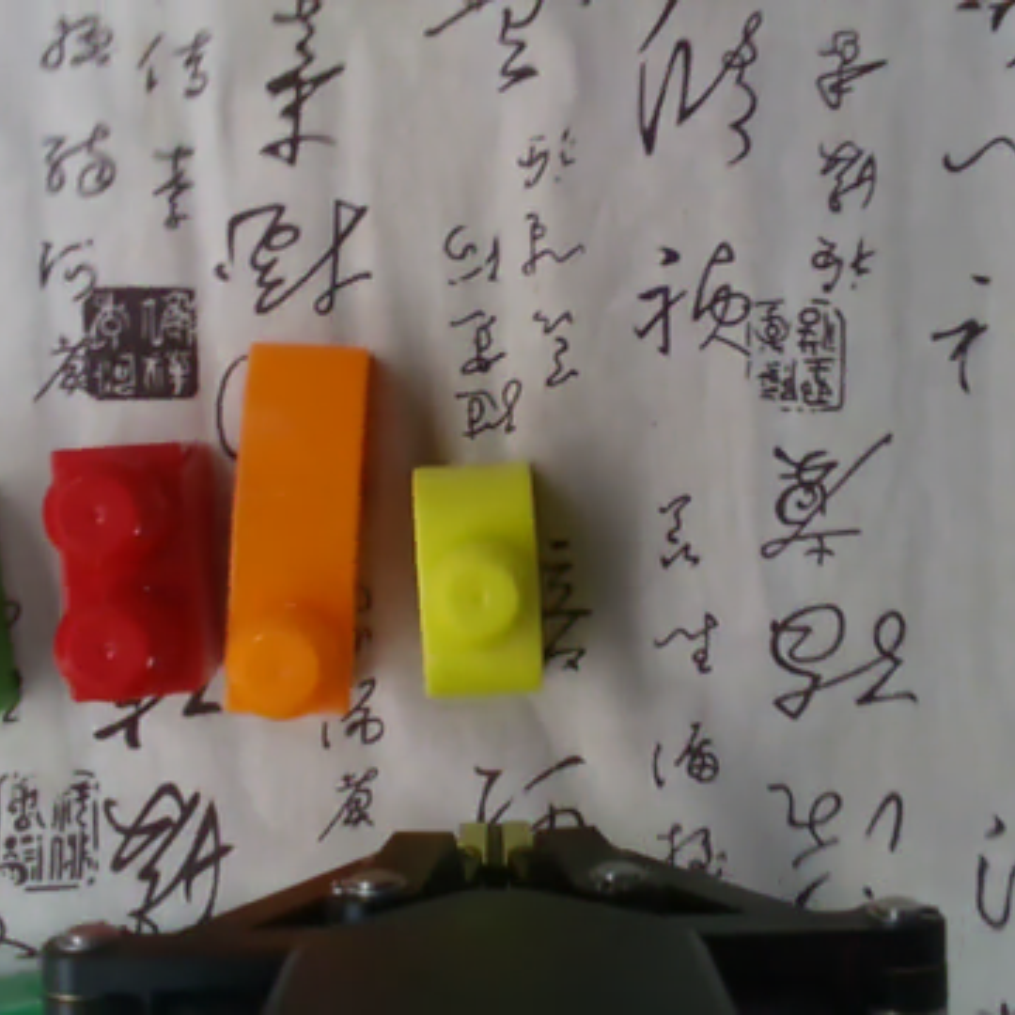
<question>Please give distance of the orange brick @ (294,559) from the yellow-green brick @ (475,497). (Unit: cm) Answer in a sentence.</question>
<answer>Taking depth into account, the orange brick @ (294,559) and the yellow-green brick @ (475,497) are 4.7 cm apart.</answer>
<question>Counting whichever dimension is longest, which is bigger, the yellow-green brick @ (475,497) or the orange brick @ (294,559)? Answer in a sentence.</question>
<answer>If the yellow-green brick @ (475,497) and the orange brick @ (294,559) were placed side by side, the bigger would be the orange brick.</answer>
<question>please estimate depth for the yellow-green brick @ (475,497)
(Unit: cm) Answer in a sentence.</question>
<answer>Measured from the camera, the yellow-green brick @ (475,497) is 32.1 cm away.</answer>
<question>Grasp planning: width of the yellow-green brick @ (475,497) in cm? Tell me briefly.</question>
<answer>Measured across, the yellow-green brick @ (475,497) comes to 2.9 cm.</answer>
<question>How wide is the orange brick @ (294,559) where the fingers would close on it in cm? Answer in a sentence.</question>
<answer>Side to side, the width of the orange brick @ (294,559) is about 3.0 cm.</answer>
<question>The orange brick @ (294,559) — depth in cm? Tell me briefly.</question>
<answer>The camera depth at the orange brick @ (294,559) is 31.3 cm.</answer>
